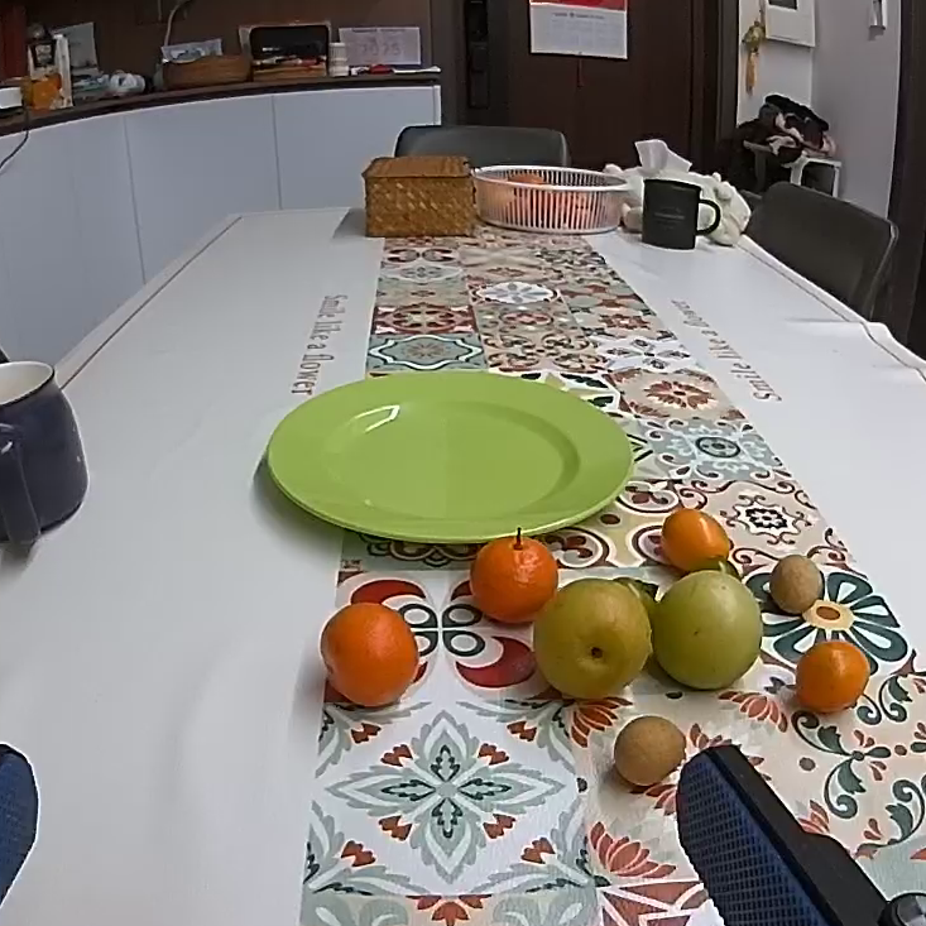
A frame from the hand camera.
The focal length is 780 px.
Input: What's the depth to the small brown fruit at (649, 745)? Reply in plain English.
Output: From the viewpoint of this photo, the small brown fruit at (649, 745) is 0.265 m away.
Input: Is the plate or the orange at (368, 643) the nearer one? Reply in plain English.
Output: Weighing the plate against the orange at (368, 643) for camera distance, the nearer is the orange.
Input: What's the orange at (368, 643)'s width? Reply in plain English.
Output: The real-world width of the orange at (368, 643) is close to 0.037 m.
